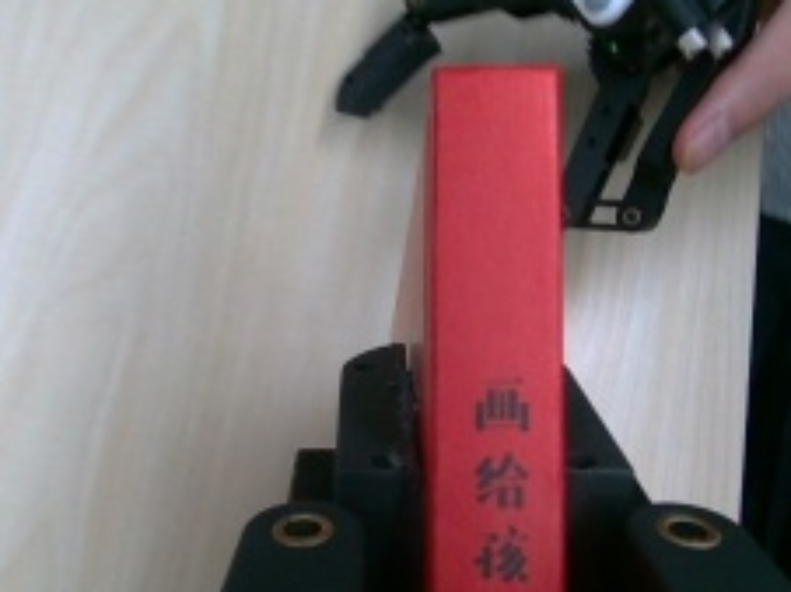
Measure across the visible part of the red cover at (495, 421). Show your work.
Actual size ≈ 1.3 cm
Edge pixels: (425, 423), (562, 421)
Size in the image = √((562 − 425)² + (423 − 421)²) = 137 px
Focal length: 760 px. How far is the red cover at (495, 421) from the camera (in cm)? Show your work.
Depth = focal length × actual size ÷ size in the image = 760 × 1.3 ÷ 137 = 7.2 cm
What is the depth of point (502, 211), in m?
0.076
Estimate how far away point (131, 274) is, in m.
0.273
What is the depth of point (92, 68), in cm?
29.1
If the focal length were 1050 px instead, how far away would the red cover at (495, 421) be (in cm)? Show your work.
Depth = focal length × actual size ÷ size in the image = 1050 × 1.3 ÷ 137 = 10.0 cm
